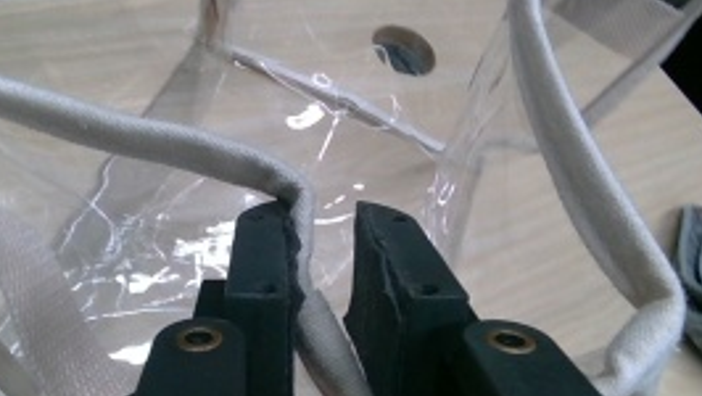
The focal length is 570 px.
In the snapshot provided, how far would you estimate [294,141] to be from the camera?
0.350 m

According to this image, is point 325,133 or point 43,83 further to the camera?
point 325,133

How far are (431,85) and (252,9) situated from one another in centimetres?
13.7

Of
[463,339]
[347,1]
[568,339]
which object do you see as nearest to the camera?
[463,339]

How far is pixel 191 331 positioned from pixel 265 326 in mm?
10

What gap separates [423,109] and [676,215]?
0.655ft

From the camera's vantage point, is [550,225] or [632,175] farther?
[632,175]

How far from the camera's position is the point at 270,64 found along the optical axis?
1.215 feet

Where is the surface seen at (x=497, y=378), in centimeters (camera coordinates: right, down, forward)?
(1.6, 2.0, 6.6)

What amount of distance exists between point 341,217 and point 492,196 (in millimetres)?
110

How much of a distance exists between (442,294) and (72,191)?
0.834 ft

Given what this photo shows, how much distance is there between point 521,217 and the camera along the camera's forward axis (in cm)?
38.5

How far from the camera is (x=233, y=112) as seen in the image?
344mm

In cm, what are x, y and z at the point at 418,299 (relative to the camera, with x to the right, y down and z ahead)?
(0.9, 1.4, 7.8)

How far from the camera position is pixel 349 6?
1.433ft

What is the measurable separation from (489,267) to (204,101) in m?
0.197

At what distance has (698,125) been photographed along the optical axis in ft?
1.690

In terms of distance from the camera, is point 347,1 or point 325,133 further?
point 347,1

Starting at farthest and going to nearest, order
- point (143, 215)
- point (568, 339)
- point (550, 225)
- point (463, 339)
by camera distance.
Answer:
point (550, 225) > point (568, 339) > point (143, 215) > point (463, 339)

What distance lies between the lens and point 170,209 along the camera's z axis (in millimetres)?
292

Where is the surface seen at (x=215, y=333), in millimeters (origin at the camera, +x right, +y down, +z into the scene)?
(-17, 17, 70)

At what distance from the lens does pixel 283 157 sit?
0.340m

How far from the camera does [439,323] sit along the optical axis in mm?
79
